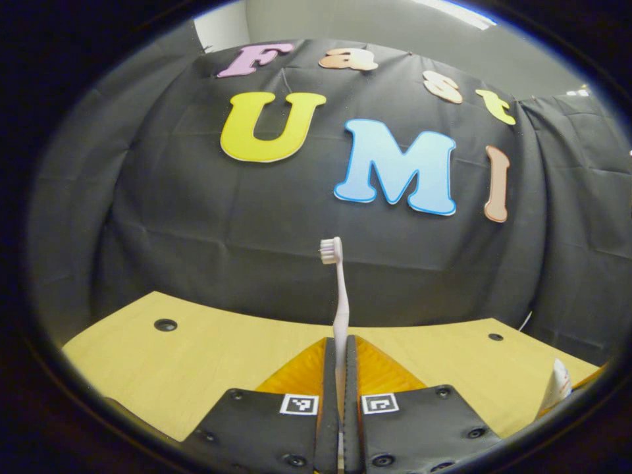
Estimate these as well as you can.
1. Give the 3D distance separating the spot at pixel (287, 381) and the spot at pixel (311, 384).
Estimated: 1.1 centimeters.
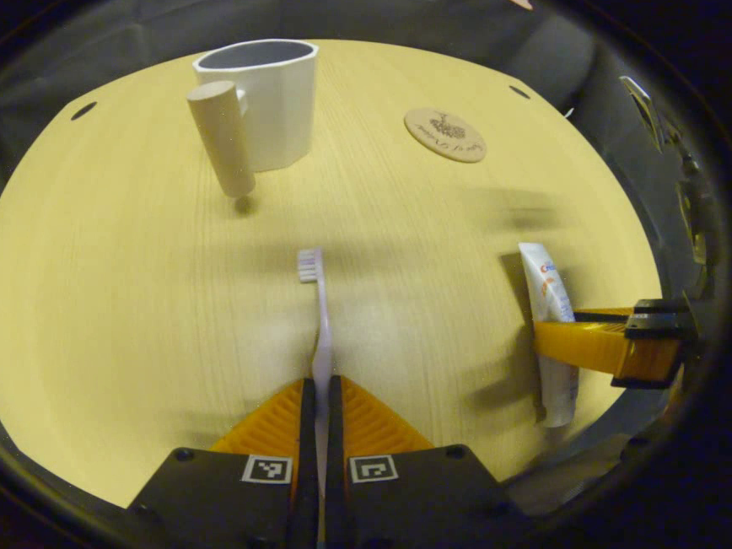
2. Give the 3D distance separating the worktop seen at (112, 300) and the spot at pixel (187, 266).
Estimated: 7.5 centimeters.
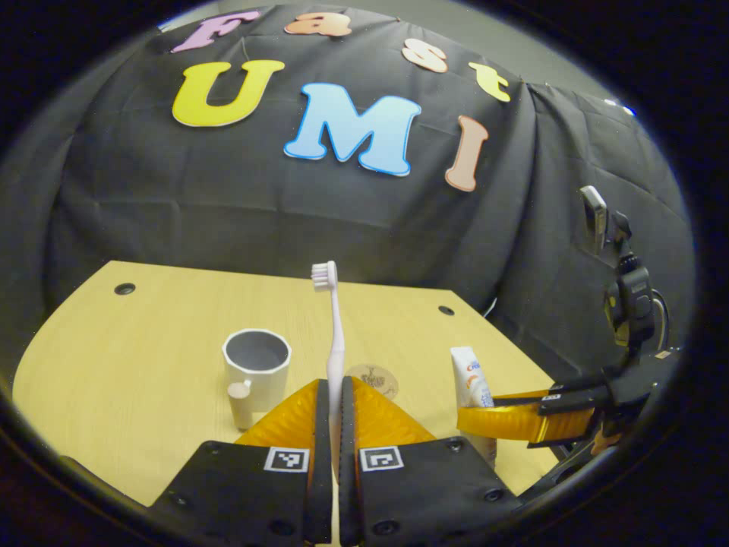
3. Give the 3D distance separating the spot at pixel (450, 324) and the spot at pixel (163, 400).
Estimated: 77.7 centimeters.
